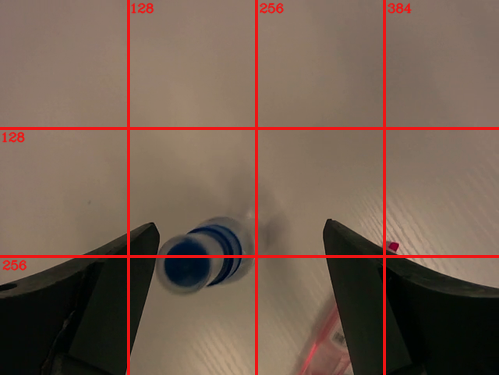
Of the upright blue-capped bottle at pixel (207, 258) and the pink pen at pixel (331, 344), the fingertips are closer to the upright blue-capped bottle.
